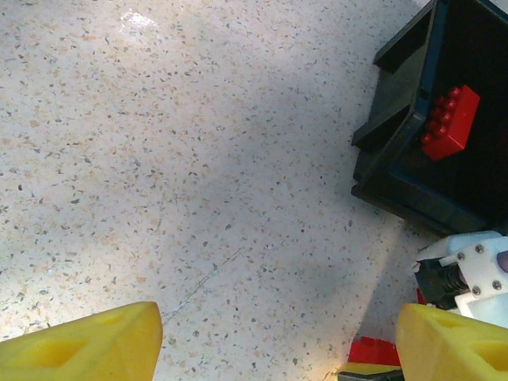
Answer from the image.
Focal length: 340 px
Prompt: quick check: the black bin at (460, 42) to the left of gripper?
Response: No.

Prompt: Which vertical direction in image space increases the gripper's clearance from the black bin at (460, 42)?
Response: down

